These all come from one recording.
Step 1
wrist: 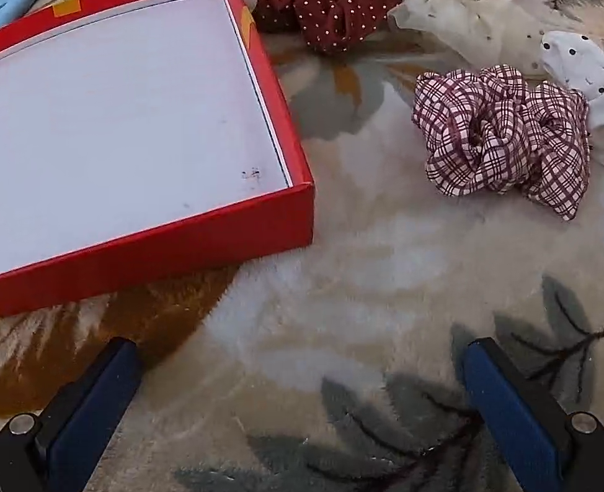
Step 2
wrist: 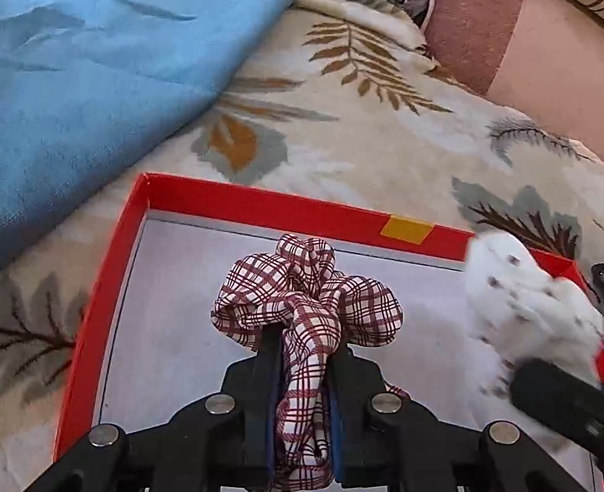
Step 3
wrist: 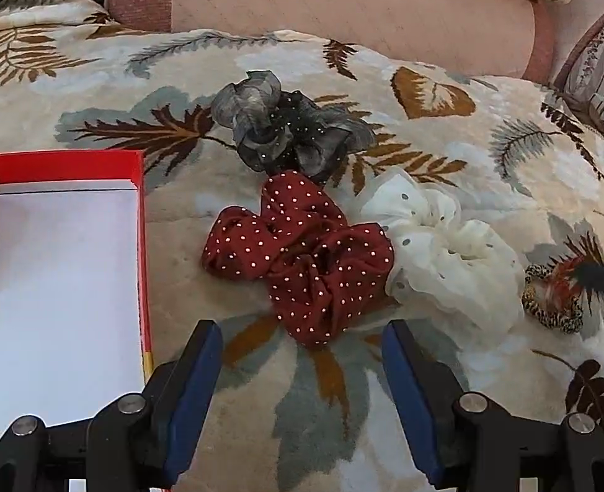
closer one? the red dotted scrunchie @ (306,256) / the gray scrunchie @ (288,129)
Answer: The red dotted scrunchie.
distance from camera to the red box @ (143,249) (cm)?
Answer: 16.3 cm.
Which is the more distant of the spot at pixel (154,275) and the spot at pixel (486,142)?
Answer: The spot at pixel (486,142).
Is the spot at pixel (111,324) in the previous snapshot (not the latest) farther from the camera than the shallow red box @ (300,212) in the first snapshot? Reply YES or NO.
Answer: YES.
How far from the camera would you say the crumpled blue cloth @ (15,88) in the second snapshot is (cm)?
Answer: 16.6 cm.
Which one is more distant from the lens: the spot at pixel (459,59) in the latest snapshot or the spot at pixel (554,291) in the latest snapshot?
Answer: The spot at pixel (459,59) in the latest snapshot.
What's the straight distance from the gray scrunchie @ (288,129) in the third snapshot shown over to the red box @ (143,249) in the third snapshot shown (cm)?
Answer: 11.6 cm.
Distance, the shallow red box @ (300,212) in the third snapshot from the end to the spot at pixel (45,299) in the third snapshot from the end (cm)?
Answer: 9.4 cm.
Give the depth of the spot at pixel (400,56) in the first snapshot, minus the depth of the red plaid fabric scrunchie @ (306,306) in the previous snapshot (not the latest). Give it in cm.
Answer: 10.1 cm.
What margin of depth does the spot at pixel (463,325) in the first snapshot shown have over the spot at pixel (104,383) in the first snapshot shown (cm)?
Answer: 2.8 cm.
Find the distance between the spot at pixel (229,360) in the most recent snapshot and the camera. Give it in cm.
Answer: 17.1 cm.
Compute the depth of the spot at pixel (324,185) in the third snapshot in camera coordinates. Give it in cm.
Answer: 24.1 cm.
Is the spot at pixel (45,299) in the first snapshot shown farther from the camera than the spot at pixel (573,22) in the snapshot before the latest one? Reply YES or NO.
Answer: NO.
